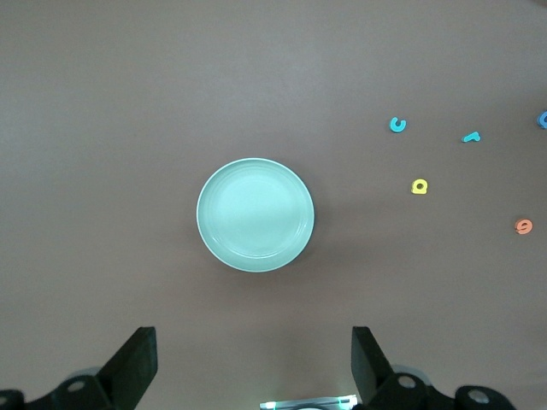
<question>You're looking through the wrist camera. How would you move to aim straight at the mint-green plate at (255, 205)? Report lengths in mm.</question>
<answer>left 27 mm; up 32 mm</answer>
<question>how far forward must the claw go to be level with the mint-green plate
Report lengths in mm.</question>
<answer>414 mm</answer>
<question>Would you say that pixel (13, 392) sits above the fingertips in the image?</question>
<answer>no</answer>
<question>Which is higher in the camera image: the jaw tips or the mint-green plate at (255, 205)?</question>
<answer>the mint-green plate at (255, 205)</answer>
